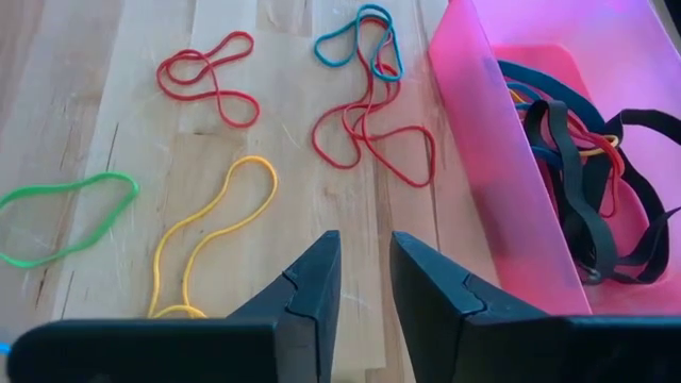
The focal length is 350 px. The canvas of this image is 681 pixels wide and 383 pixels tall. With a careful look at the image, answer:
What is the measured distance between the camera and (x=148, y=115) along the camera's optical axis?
21.7 centimetres

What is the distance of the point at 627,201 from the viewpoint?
0.299m

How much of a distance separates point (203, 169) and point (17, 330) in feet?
0.389

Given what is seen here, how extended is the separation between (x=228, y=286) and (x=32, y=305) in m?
0.093

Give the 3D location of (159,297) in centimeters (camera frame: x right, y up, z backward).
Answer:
(-9.8, -5.8, -18.6)

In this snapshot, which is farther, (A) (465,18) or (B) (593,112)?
(B) (593,112)

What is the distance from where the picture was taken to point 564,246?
18.9 centimetres

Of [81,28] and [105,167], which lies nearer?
[105,167]

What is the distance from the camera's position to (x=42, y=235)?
0.596ft

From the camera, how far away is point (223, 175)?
8.56 inches

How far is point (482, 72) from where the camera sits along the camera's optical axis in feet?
0.763

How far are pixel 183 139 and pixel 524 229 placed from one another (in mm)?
224

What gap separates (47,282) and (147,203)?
60mm

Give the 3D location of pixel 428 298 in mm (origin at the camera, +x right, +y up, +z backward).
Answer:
(19, -24, -76)

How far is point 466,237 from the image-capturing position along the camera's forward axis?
24.8cm

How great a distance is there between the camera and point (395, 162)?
253mm

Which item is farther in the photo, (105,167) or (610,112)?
(610,112)
